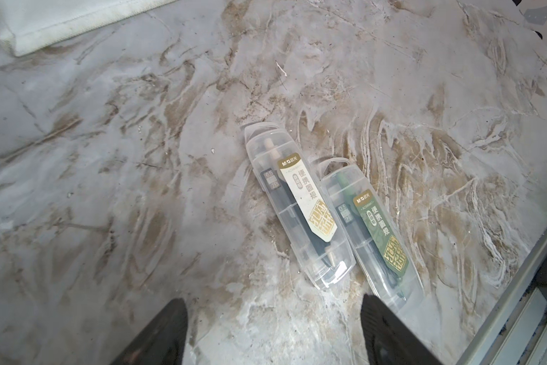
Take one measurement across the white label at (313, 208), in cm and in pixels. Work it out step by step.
Actual span ≈ 7.3 cm
Opposite edges: (287, 157), (330, 239)
Apparent span = sqrt((330 - 287)^2 + (239 - 157)^2) = 93 px
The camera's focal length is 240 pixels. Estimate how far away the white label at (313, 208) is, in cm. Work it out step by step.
Distance = focal length * actual span / apparent span = 240 * 7.3 / 93 = 18.8 cm
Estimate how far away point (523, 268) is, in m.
0.268
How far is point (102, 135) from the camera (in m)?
0.184
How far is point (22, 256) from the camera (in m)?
0.153
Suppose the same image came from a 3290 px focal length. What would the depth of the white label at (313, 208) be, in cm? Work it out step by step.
Distance = focal length * actual span / apparent span = 3290 * 7.3 / 93 = 258.2 cm
